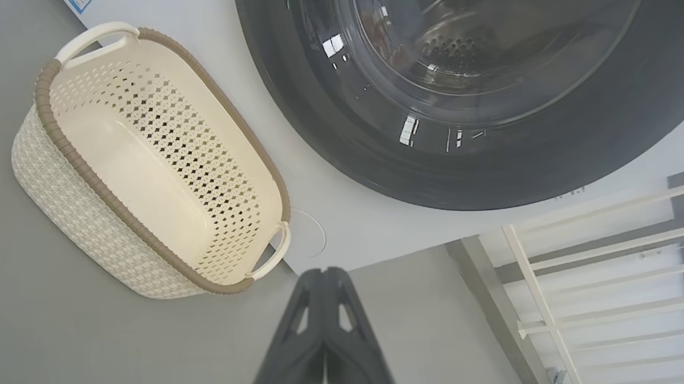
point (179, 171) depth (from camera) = 0.551m
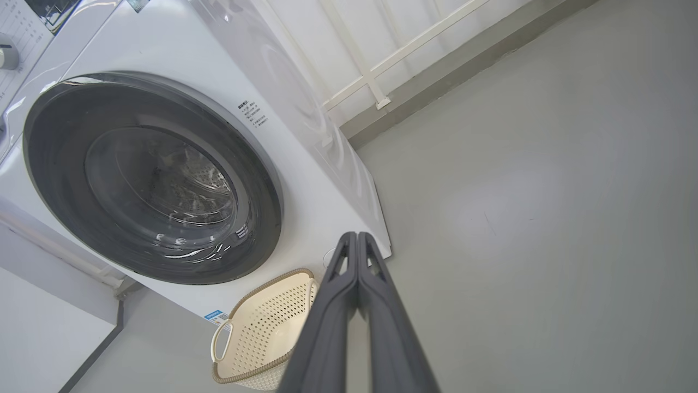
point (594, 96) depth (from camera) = 0.636m
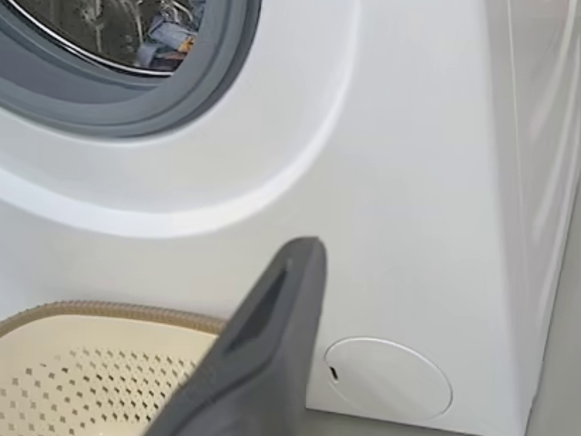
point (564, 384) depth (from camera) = 0.573m
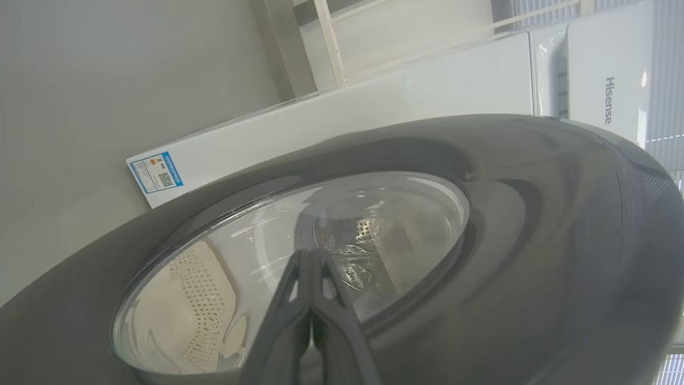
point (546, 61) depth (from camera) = 0.345m
